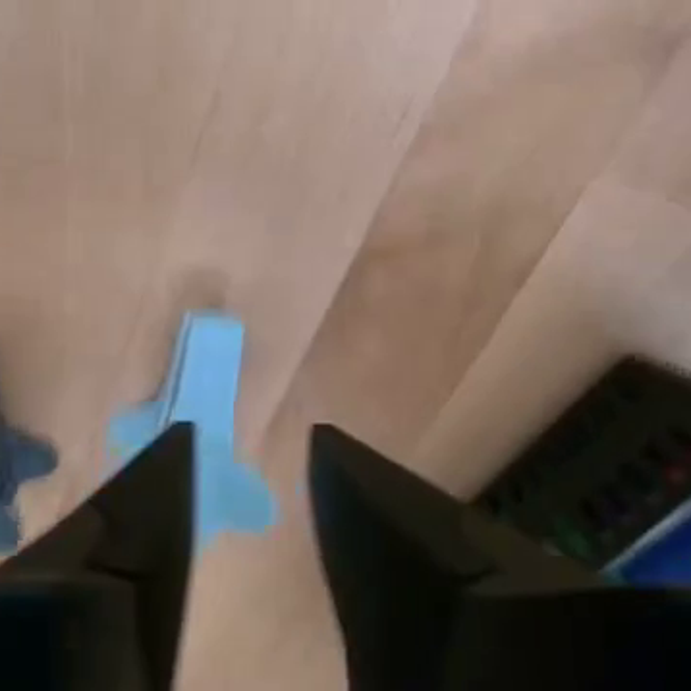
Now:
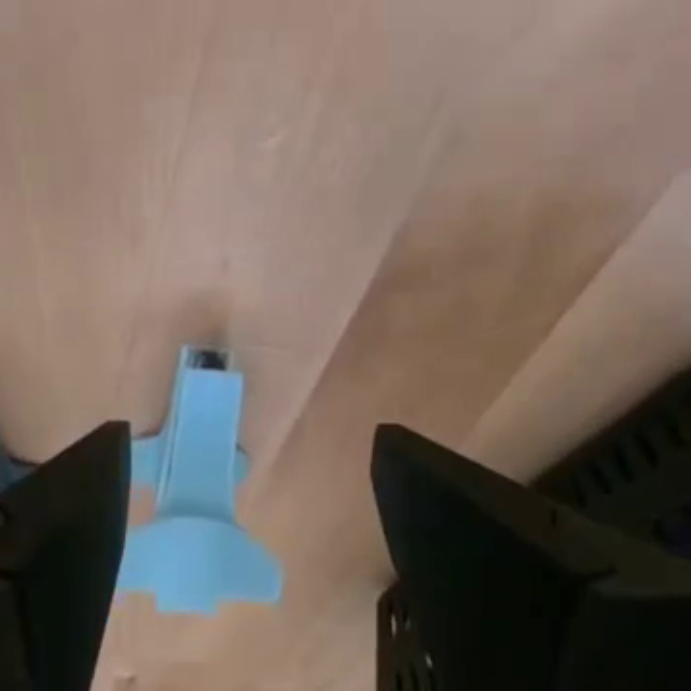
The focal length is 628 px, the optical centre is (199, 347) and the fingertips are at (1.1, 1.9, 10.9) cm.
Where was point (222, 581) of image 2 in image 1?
[219, 513]
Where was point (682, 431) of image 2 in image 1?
[615, 407]
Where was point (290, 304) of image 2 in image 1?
[284, 275]
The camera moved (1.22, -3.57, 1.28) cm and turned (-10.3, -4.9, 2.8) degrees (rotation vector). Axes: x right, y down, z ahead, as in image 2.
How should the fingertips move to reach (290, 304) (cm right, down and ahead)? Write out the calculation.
Match in image 1: (284, 275)
Lens distortion: small
Without the rotation = (284, 275) rotated by (10.3, 4.9, -2.8) degrees = (337, 149)
Disparity in y = 149 − 304 = -155 px
Pixels from centre = 149 − 347 = -198 px
Depth = (focal length × move down − pixels from centre × move ahead) / disparity = (628 × (-3.57) − (-198) × 1.28) / (-155) = (-2241.96 − (-253.44)) / (-155) = -1988.52 / (-155) = 12.8 cm
Right of the camera = (x − centre x) × depth / focal length = (290 − 199) × 12.8 / 628 = 1.9 cm
Down from the camera = (y − centre y) × depth / focal length = (304 − 347) × 12.8 / 628 = -0.9 cm
Offset = (right, down, depth) − fingertips = (1.9, -0.9, 12.8) − (1.1, 1.9, 10.9) = (0.8, -2.8, 1.9) cm
Between the fingers? no
